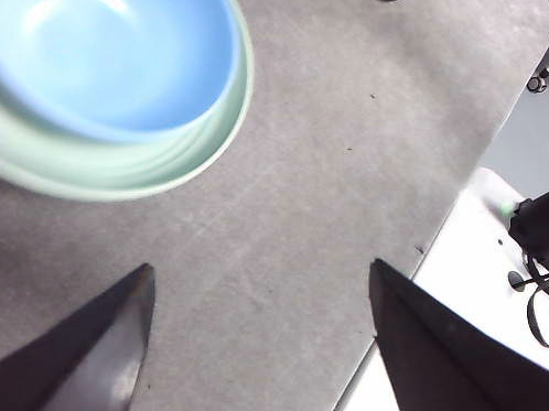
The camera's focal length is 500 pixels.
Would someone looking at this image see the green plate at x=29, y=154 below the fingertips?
No.
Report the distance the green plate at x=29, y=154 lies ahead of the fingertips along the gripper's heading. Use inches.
6.3 in.
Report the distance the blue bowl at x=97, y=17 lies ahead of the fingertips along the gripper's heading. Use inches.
9.2 in.
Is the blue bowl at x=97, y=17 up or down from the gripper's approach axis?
Up.
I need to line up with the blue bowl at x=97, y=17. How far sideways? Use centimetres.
Left 11.0 cm.
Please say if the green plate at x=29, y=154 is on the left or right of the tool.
Left.
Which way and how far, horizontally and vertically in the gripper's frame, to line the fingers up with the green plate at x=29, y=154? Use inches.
Left 5.2 in, down 1.1 in.
